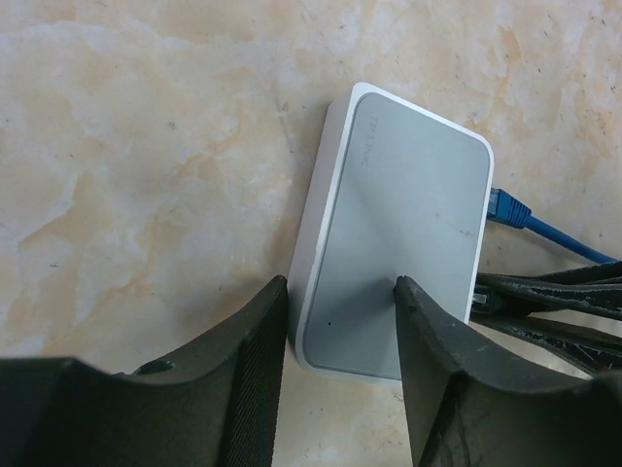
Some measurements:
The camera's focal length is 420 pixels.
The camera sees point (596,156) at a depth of 9.2 inches.
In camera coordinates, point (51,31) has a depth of 5.3 inches.
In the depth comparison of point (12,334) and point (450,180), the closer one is point (12,334).
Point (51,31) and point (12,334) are 3.6 inches apart.
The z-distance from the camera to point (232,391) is 2.6 inches.
